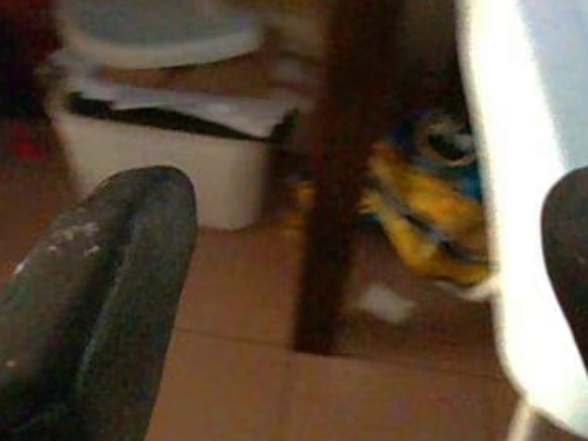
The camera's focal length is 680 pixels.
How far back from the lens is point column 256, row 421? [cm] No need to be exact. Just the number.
87

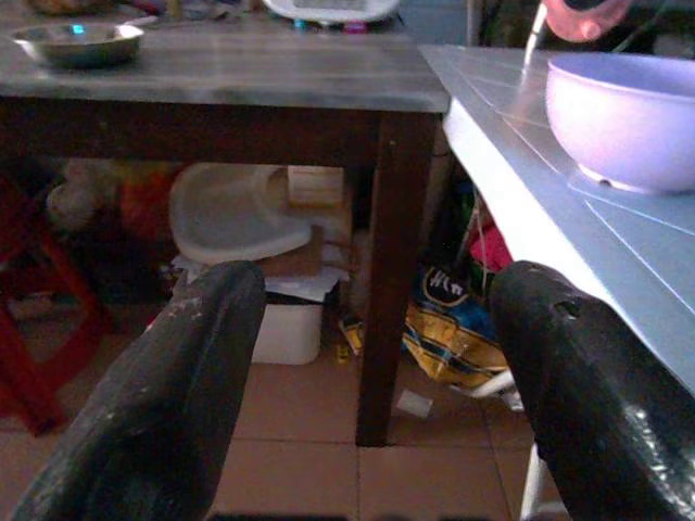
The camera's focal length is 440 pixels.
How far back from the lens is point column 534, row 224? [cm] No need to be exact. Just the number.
25

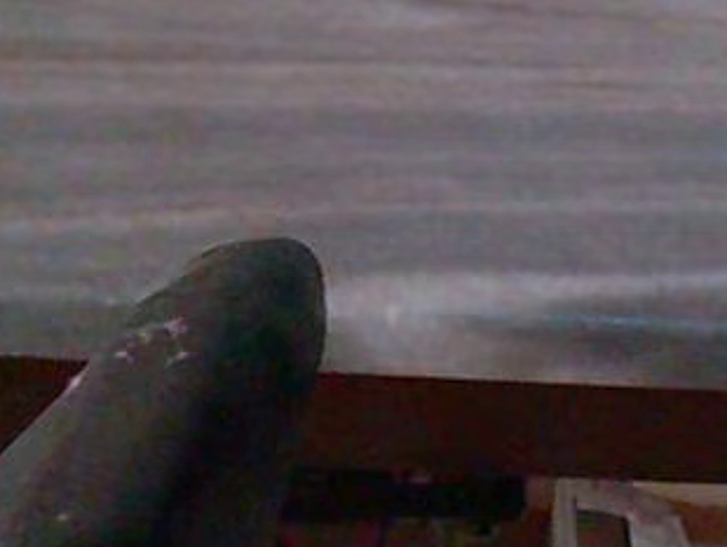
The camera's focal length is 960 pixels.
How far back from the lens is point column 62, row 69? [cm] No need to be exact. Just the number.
20

